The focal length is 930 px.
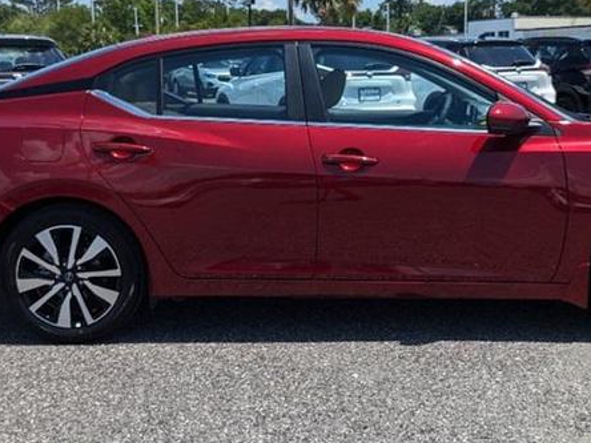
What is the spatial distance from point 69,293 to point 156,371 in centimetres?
68

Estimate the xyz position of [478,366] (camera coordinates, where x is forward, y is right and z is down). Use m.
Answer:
(4.27, 0.84, 0.67)

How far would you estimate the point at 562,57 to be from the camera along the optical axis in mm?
15325

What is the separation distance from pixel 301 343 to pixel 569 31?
62.2 m

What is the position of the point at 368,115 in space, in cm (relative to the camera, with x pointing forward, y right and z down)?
(462, 36, -53)

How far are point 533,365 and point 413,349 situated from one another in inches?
23.1

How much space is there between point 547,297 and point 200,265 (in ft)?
5.69

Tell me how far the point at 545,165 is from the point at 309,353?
1.45m

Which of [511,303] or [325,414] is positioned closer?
[325,414]

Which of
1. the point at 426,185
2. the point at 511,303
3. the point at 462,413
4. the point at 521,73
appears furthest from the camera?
the point at 521,73

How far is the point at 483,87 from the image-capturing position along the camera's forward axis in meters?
4.55

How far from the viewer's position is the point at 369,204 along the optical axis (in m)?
4.49

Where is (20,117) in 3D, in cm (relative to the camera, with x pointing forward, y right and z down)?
(474, -137, -52)

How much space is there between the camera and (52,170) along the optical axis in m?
4.62

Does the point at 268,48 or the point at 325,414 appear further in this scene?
the point at 268,48

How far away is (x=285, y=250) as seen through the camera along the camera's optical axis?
458cm

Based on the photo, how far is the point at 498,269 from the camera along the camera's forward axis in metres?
4.53

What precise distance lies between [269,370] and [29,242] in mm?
1389

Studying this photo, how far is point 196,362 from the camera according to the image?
4.46 metres

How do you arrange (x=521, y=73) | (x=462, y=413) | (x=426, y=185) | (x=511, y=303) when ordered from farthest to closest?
1. (x=521, y=73)
2. (x=511, y=303)
3. (x=426, y=185)
4. (x=462, y=413)

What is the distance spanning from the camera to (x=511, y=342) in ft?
15.1

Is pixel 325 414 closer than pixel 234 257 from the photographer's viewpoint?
Yes

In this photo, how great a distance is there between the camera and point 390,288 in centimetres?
458
